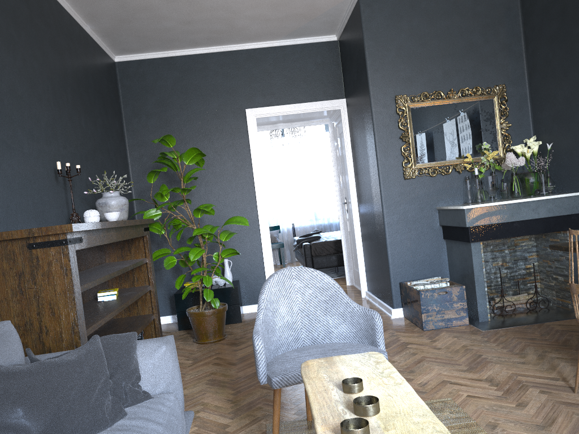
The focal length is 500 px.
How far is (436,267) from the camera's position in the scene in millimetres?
4666

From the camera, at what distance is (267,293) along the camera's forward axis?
249cm

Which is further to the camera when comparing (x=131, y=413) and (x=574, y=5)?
(x=574, y=5)

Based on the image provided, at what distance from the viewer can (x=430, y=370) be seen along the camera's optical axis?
3164 mm

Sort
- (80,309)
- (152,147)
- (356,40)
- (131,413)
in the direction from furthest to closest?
(152,147) → (356,40) → (80,309) → (131,413)

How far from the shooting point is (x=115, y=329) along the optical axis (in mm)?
3773

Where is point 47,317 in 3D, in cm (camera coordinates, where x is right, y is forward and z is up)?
(-117, 242, -45)

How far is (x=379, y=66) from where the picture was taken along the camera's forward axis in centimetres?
458

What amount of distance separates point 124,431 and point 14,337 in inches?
24.8

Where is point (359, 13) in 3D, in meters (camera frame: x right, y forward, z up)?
(0.64, 4.60, 1.95)

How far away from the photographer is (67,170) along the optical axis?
11.0 feet

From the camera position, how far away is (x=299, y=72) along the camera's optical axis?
567cm

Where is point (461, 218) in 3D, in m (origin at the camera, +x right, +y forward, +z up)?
(1.42, 4.14, 0.05)

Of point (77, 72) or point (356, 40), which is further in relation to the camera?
point (356, 40)

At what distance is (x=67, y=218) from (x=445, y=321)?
3.01 m

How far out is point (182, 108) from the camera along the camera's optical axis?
220 inches

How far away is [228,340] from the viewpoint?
4.52 metres

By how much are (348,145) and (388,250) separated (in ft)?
5.16

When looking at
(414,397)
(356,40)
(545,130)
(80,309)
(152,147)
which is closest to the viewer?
(414,397)

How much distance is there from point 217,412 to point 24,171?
1.83 metres

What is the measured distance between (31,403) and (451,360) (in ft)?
8.43

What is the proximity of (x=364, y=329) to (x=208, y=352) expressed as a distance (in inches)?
81.7

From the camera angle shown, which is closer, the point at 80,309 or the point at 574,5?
the point at 80,309
